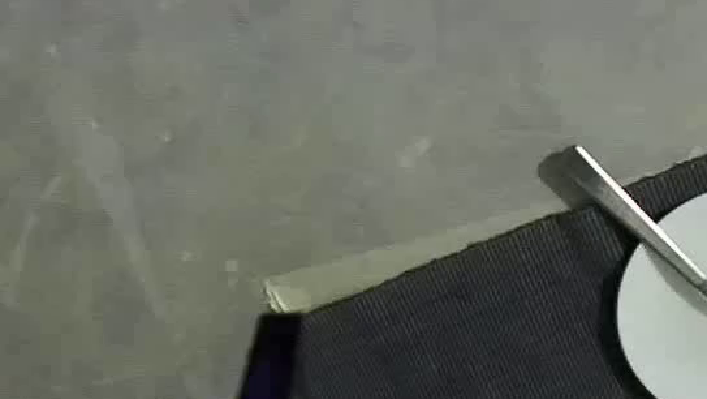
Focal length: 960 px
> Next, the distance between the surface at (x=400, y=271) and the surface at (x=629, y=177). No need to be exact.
approx. 0.14 m
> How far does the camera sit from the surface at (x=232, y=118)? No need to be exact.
approx. 0.56 m
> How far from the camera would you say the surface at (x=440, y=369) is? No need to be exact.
approx. 0.56 m
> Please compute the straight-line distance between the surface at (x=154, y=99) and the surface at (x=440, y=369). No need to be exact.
approx. 0.23 m
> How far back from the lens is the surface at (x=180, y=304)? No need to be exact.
approx. 0.59 m
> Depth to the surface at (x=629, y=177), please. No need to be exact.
approx. 0.52 m
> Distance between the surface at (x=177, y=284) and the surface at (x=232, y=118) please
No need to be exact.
approx. 0.11 m
